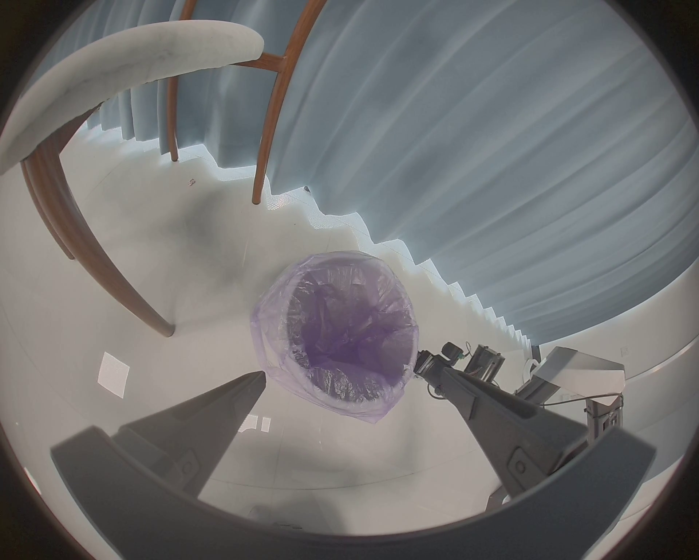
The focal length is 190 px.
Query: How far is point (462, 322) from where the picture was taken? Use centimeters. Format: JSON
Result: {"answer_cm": 86.0}
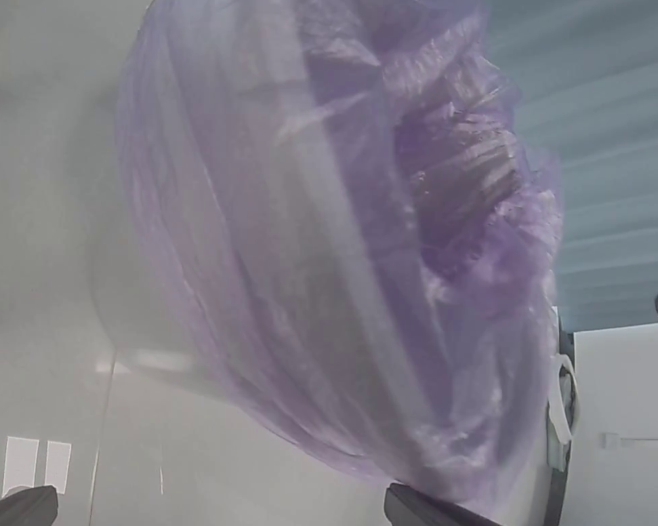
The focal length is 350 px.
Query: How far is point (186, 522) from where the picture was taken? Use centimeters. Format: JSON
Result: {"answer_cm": 23.6}
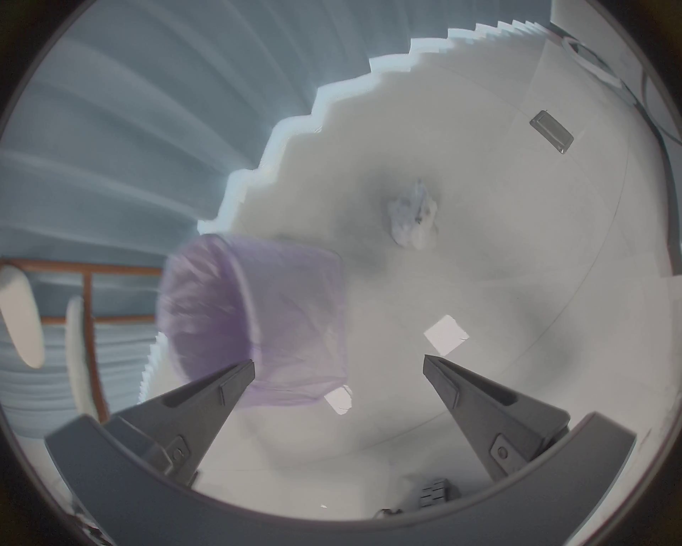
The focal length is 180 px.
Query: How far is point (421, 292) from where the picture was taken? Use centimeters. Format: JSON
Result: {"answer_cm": 34.1}
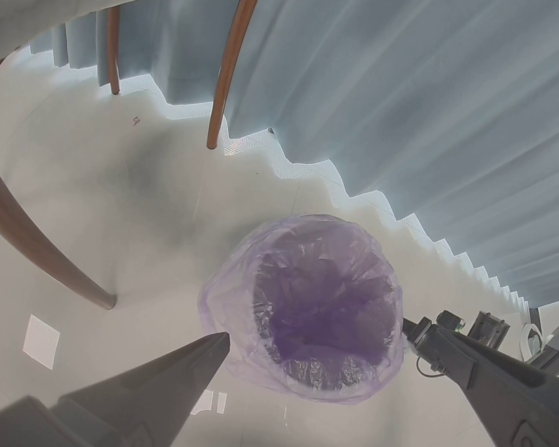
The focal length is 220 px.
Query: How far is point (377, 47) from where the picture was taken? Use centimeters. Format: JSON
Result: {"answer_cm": 31.7}
